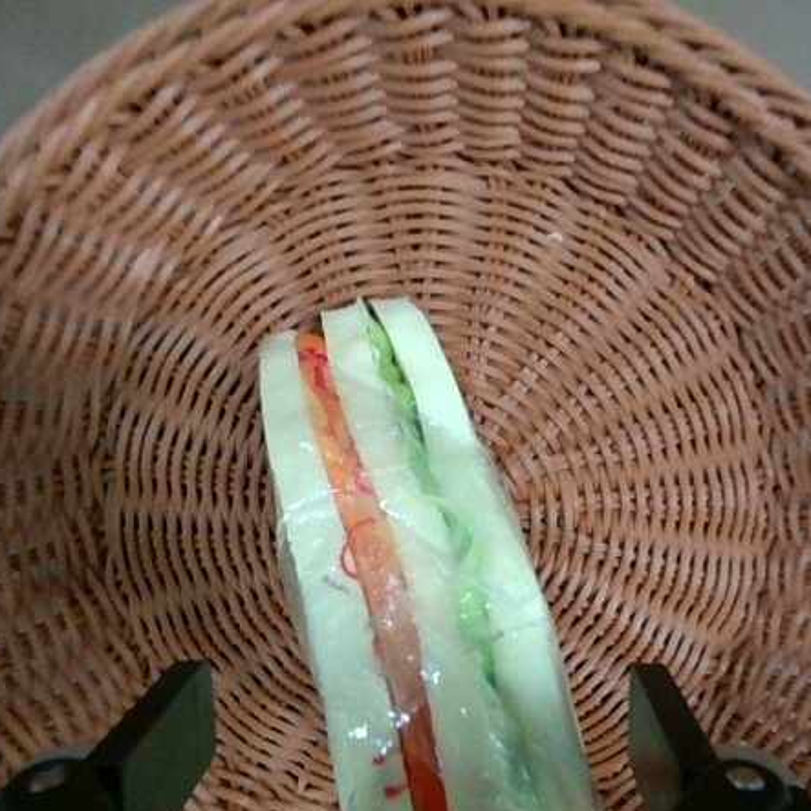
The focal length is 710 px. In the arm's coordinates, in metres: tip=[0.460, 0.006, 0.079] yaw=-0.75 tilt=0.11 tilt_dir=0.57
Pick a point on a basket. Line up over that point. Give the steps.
Basket: at (749, 367)
Where the gripper would land: (426, 676)
Gap right in the image ~ 0.101 m
Gap up in the image ~ 0.074 m
Image right, in the arm's axes = (cos(yaw), sin(yaw)) = (cos(-0.75), sin(-0.75)) = (0.732, -0.682)
Image up, in the arm's axes = (-sin(yaw), cos(yaw)) = (0.682, 0.732)
Move = gap right * image right + gap up * image up = 0.101 * (0.732, -0.682) + 0.074 * (0.682, 0.732) = (0.124, -0.015) m
New position = tip + move = (0.460, 0.006) + (0.124, -0.015) = (0.584, -0.009) m
Length of the move = sqrt(0.124**2 + (-0.015)**2) = 0.125 m
Already lined up (within 0.02 m)? 0.125 >= 0.02, so no
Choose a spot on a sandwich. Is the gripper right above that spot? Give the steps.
Sandwich: at (421, 625)
Where the gripper would land: (426, 676)
Gap right in the image ~ 0.000 m
Gap up in the image ~ 0.018 m
Image right, in the arm's axes = (cos(yaw), sin(yaw)) = (cos(-0.75), sin(-0.75)) = (0.732, -0.682)
Image up, in the arm's axes = (-sin(yaw), cos(yaw)) = (0.682, 0.732)
Move = gap right * image right + gap up * image up = 0.000 * (0.732, -0.682) + 0.018 * (0.682, 0.732) = (0.012, 0.013) m
New position = tip + move = (0.460, 0.006) + (0.012, 0.013) = (0.472, 0.019) m
Length of the move = sqrt(0.012**2 + 0.013**2) = 0.018 m
Lined up (within 0.02 m)? 0.018 < 0.02, so yes
